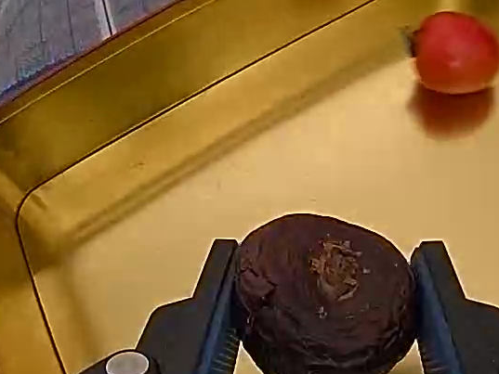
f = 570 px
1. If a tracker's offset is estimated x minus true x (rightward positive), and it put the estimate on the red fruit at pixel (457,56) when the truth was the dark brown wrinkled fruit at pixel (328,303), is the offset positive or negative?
Positive
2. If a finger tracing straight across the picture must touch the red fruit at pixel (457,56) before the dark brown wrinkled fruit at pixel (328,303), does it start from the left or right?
Right
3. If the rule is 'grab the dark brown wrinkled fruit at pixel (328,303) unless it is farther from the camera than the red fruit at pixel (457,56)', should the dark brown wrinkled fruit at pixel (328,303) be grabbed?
Yes
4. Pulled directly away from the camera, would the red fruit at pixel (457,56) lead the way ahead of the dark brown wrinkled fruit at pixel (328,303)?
Yes
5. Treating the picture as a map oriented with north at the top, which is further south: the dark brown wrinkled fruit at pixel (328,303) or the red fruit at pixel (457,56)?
The dark brown wrinkled fruit
